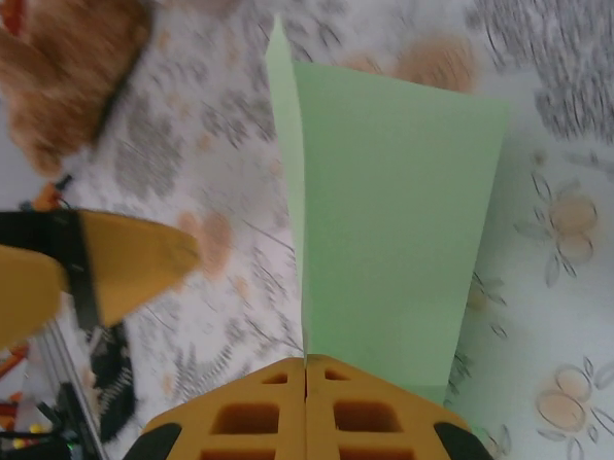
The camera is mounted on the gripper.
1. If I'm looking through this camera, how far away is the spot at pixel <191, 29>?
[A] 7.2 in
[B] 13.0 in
B
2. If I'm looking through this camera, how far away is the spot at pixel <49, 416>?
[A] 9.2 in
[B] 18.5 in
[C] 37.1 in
B
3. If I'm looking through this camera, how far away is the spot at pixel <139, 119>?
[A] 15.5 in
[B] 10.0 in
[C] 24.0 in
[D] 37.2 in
A
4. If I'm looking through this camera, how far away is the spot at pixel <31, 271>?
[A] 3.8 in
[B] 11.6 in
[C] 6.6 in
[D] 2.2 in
A
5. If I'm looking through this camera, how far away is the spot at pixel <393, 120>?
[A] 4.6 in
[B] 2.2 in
A
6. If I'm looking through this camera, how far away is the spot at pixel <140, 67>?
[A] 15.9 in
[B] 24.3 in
A
